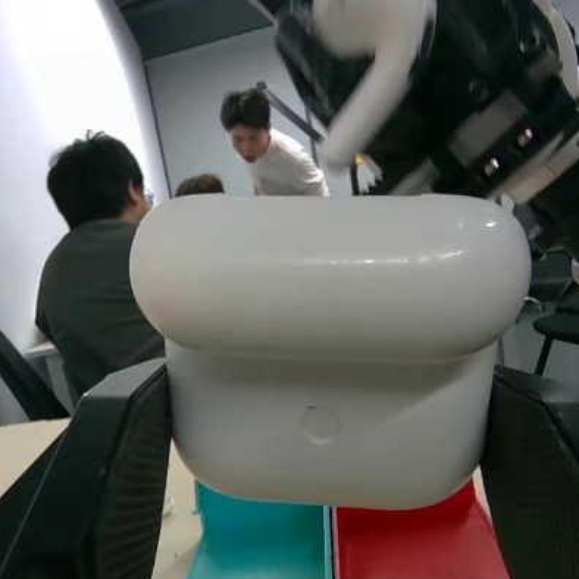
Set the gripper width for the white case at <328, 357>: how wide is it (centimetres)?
Just about 5.1cm.
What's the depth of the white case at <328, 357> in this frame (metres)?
Roughly 0.080m from the viewpoint.
